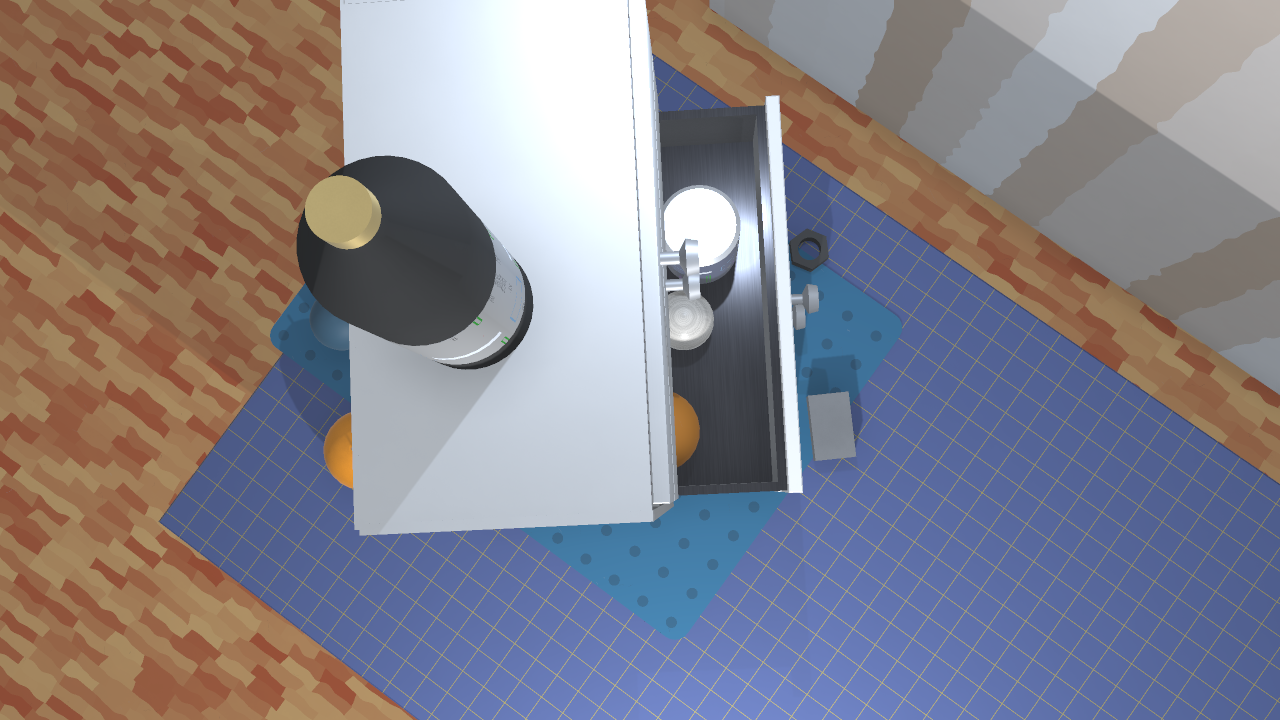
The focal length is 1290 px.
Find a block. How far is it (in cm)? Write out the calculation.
Pixel: (831, 426)
Edge pixels: (827, 394), (834, 458)
Size in pixels = sqrt((834 - 827)^2 + (458 - 394)^2) = 64 px
Actual size: about 6.7 cm
Distance from the camera = focal length * actual size / size in pixels = 1290 * 6.7 / 64 = 135.0 cm
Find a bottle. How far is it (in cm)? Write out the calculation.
Pixel: (412, 263)
Edge pixels: (384, 338), (451, 186)
Size in pixels = sqrt((451 - 384)^2 + (338 - 186)^2) = 166 px
Actual size: about 8.3 cm
Distance from the camera = focal length * actual size / size in pixels = 1290 * 8.3 / 166 = 64.5 cm
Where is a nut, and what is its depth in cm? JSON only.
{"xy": [818, 241], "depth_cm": 137.3}
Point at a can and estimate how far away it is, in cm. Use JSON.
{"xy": [705, 225], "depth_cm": 114.9}
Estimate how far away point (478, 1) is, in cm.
89.5
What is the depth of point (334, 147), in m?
2.231
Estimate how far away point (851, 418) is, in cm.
134.8
